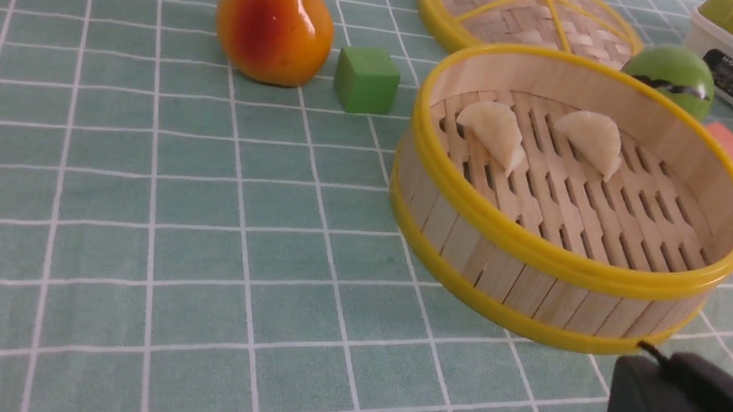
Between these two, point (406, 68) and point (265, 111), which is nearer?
point (265, 111)

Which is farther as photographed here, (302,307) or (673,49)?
(673,49)

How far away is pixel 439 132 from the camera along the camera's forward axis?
1.469 ft

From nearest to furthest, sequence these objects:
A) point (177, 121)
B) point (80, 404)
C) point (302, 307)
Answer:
point (80, 404), point (302, 307), point (177, 121)

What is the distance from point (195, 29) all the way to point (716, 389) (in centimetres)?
49.4

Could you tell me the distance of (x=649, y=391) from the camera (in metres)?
0.10

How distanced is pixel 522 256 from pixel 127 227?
0.699 feet

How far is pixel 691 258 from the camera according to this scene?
0.41m

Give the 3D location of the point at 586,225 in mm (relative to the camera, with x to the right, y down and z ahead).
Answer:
(135, 12, 418)

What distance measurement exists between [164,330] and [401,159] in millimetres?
173

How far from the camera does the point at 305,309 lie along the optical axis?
1.209 ft

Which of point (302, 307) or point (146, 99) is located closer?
point (302, 307)

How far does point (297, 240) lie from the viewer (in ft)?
1.32

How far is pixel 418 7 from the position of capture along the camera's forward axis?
2.077ft

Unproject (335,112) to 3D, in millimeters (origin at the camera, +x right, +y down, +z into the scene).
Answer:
(-22, -67, 500)

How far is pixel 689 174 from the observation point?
46.9 centimetres

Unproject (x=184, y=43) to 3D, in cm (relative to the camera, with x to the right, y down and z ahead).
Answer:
(-13.3, -11.8, 51.4)

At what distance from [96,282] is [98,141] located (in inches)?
4.24

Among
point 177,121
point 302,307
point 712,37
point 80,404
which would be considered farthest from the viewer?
point 712,37

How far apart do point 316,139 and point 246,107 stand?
5.4 cm

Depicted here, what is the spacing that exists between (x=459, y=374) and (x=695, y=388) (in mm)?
272

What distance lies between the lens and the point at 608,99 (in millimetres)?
504

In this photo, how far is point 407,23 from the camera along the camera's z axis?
622 millimetres
